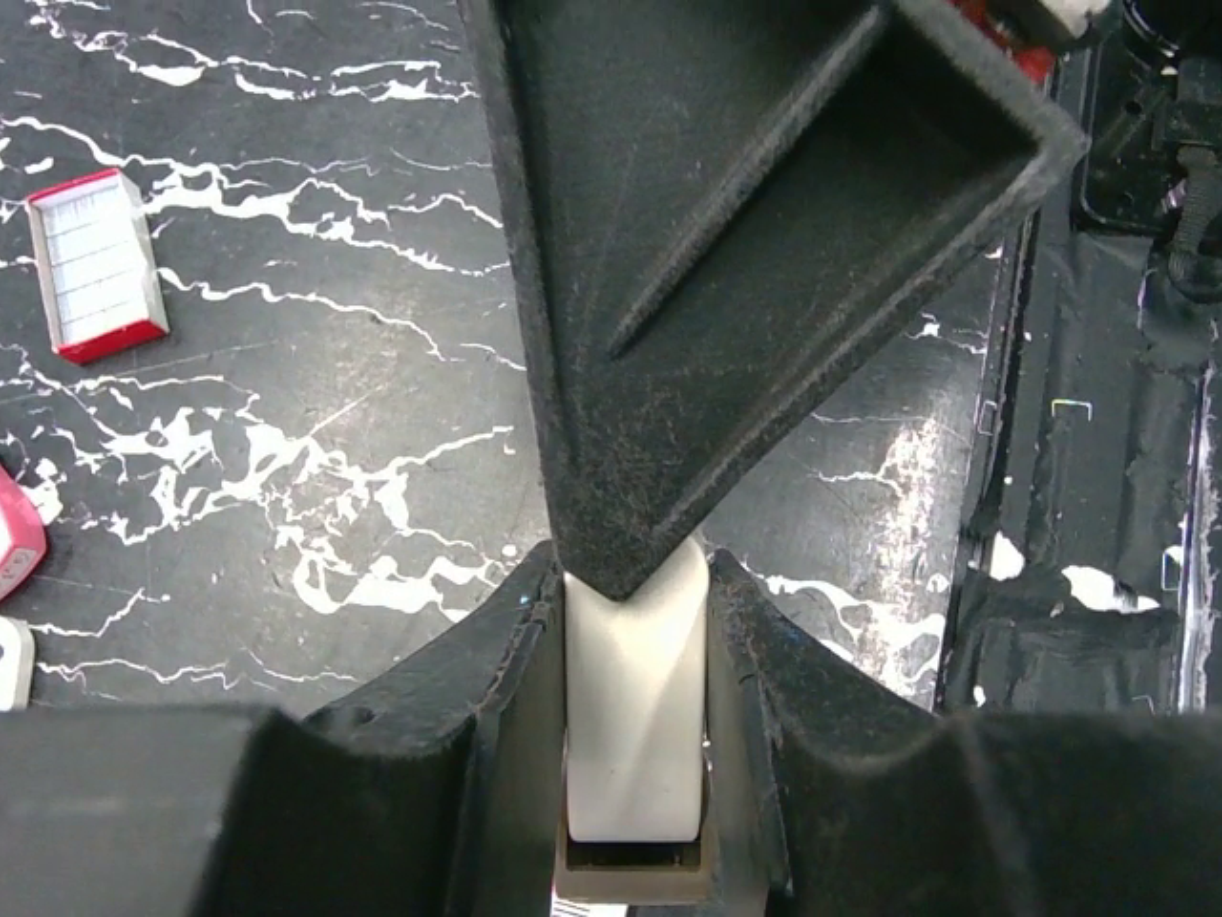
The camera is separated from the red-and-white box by 31 cm.
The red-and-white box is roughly 4 cm across.
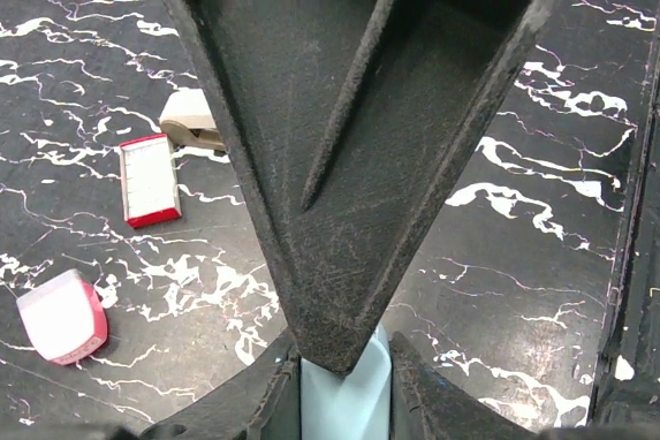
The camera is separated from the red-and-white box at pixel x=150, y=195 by 36 cm.
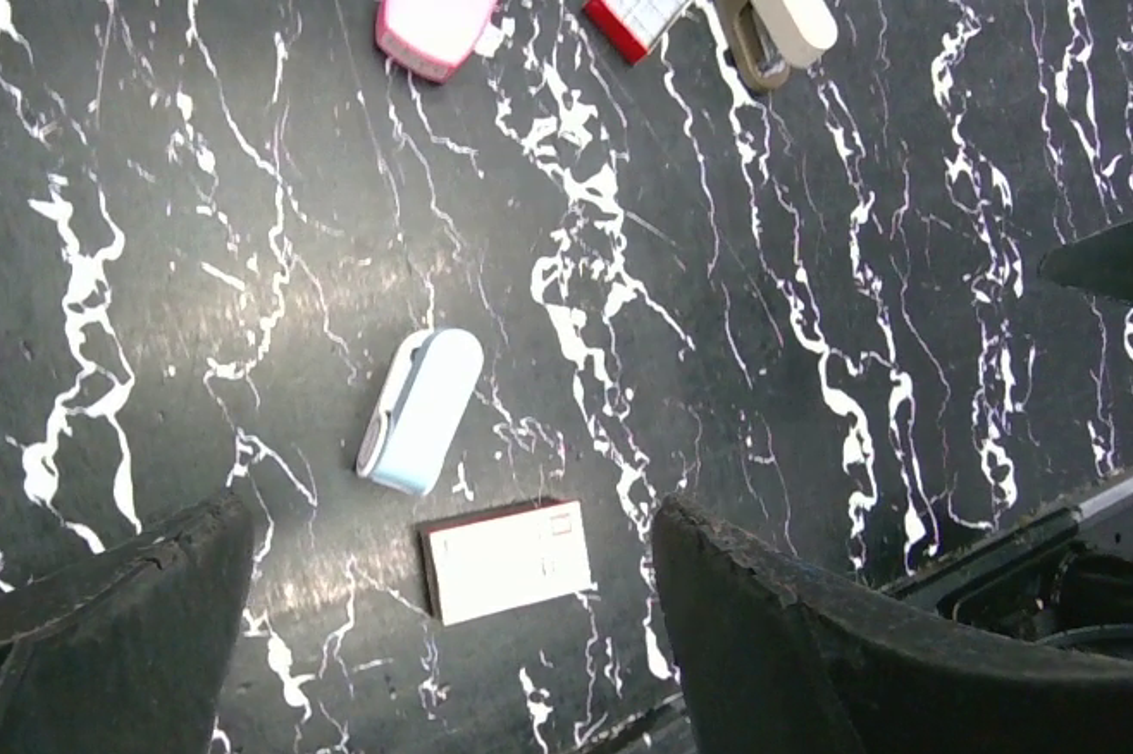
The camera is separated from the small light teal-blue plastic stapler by 27 cm.
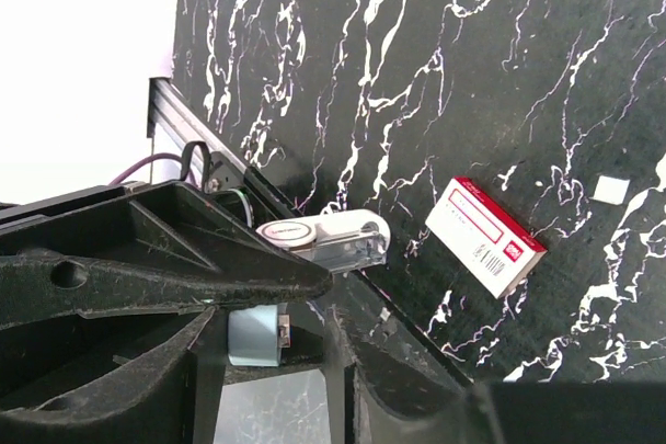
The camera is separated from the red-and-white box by 28 cm.
